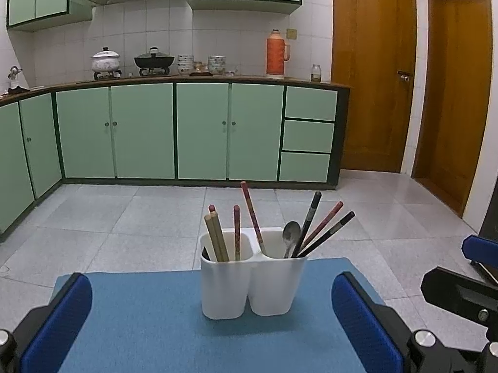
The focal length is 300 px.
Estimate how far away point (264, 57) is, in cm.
225.4
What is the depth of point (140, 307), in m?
0.448
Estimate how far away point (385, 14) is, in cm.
198.6
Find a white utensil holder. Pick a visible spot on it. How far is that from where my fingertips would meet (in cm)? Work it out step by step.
Where the fingertips would meet: at (211, 272), depth ≈ 13.1 cm
White utensil holder: at (268, 279), depth ≈ 39.6 cm
Forward = object depth - fingertip depth = 39.6 - 13.1 = 26.5 cm
Right of the fingertips ≈ 7.8 cm
Down from the fingertips ≈ 8.1 cm
Distance = sqrt(forward^2 + right^2 + down^2) = sqrt(26.5^2 + 7.8^2 + 8.1^2) = 28.8 cm
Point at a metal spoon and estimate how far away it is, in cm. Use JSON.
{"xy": [287, 232], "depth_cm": 43.9}
